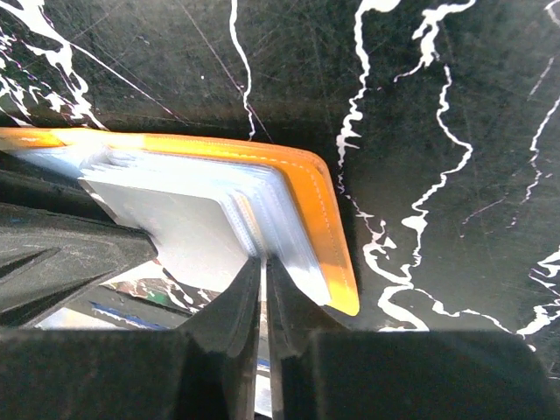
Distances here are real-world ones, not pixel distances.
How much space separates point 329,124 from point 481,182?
0.131ft

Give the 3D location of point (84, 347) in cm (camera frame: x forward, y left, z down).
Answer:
(3.2, 1.7, 1.2)

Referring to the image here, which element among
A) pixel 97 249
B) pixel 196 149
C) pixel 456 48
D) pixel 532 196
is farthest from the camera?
pixel 97 249

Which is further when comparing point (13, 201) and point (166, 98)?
point (13, 201)

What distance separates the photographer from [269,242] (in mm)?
132

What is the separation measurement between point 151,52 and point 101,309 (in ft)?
1.276

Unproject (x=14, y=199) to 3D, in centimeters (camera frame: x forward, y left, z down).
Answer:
(13.3, 9.6, -0.4)

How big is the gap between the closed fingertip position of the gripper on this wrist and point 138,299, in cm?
22.3

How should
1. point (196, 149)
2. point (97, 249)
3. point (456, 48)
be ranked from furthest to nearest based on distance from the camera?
point (97, 249) > point (196, 149) > point (456, 48)

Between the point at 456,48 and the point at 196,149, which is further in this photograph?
the point at 196,149

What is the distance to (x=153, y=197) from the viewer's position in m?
0.122

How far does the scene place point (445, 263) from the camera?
127 millimetres

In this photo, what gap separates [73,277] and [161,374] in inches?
5.30

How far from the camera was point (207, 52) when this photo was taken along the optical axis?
0.290 feet

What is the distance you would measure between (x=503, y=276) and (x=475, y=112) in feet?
0.222

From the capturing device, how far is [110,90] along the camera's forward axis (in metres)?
0.110

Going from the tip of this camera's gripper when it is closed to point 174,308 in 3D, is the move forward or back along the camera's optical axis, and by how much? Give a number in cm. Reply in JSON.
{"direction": "forward", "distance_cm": 15.4}

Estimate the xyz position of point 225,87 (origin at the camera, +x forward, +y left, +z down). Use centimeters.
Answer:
(9.5, 1.4, -3.1)

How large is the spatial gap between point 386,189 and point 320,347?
0.265 feet

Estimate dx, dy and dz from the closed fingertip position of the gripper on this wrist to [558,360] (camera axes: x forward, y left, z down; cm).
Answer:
(0.8, -12.1, 4.1)

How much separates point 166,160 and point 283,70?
5.2 cm

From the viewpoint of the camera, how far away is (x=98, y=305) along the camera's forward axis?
1.319 ft

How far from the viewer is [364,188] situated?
0.110m

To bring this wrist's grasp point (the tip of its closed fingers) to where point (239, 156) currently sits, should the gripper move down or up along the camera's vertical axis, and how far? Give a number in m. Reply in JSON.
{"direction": "up", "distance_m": 0.036}

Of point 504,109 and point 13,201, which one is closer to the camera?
point 504,109

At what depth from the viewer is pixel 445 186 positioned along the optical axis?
0.325ft

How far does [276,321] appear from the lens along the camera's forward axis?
0.082m
